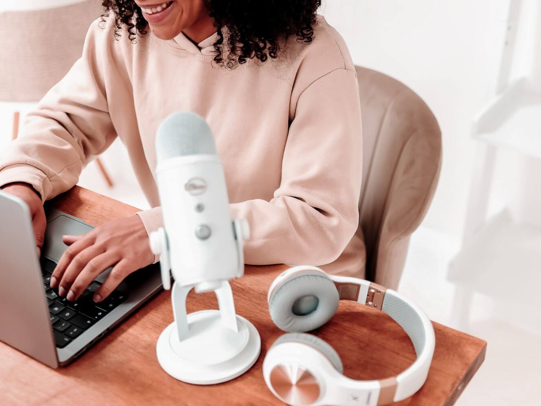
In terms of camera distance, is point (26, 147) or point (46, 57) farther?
point (46, 57)

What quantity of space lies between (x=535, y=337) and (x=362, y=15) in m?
1.19

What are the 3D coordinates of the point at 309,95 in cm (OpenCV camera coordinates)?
(7, -18, 102)

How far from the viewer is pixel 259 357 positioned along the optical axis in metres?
0.73

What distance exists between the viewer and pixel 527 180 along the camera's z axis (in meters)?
1.94

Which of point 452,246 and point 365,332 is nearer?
point 365,332

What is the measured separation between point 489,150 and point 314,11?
2.82 ft

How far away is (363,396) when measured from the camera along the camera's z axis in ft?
2.07

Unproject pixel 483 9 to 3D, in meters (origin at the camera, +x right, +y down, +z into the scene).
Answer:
(0.65, -0.59, 1.81)

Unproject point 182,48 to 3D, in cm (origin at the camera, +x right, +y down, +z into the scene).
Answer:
(-17, -29, 113)

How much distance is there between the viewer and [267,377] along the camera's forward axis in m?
0.66

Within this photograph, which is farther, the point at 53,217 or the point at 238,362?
the point at 53,217

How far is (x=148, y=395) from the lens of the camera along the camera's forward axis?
0.68 metres

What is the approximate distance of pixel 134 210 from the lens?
1.02 metres

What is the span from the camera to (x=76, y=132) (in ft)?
3.94

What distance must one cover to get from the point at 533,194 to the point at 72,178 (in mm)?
1486

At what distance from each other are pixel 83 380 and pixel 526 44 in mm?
1566

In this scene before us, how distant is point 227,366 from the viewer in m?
0.70

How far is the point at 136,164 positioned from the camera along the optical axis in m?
1.32

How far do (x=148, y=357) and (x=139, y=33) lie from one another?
2.28ft

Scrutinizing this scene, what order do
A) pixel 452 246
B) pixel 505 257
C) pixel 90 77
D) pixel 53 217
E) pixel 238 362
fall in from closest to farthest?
pixel 238 362 < pixel 53 217 < pixel 90 77 < pixel 505 257 < pixel 452 246

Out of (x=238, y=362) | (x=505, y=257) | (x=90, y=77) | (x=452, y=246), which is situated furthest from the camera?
(x=452, y=246)

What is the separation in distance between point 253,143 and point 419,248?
4.46 feet
